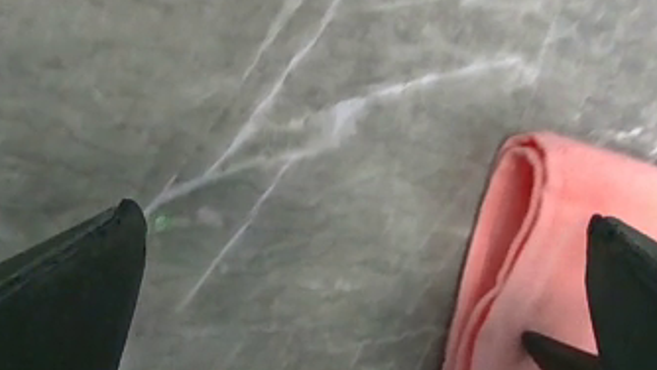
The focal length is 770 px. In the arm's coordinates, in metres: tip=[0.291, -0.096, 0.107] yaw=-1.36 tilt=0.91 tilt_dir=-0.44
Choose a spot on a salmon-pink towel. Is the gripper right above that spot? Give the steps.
Salmon-pink towel: pixel (549, 180)
Going straight down, the gripper lands at: (169, 140)
Error right in the image ≈ 0.142 m
Error up in the image ≈ -0.029 m
Image right, in the arm's axes = (cos(yaw), sin(yaw)) = (cos(-1.36), sin(-1.36)) = (0.209, -0.978)
Image up, in the arm's axes = (-sin(yaw), cos(yaw)) = (0.978, 0.209)
Move = error right × image right + error up × image up = 0.142 × (0.209, -0.978) + (-0.029) × (0.978, 0.209) = (0.001, -0.145) m
New position = tip + move = (0.291, -0.096) + (0.001, -0.145) = (0.292, -0.241) m
Distance to move = √(0.001² + (-0.145)²) = 0.145 m
Lined up (within 0.02 m)? 0.145 ≥ 0.02, so no
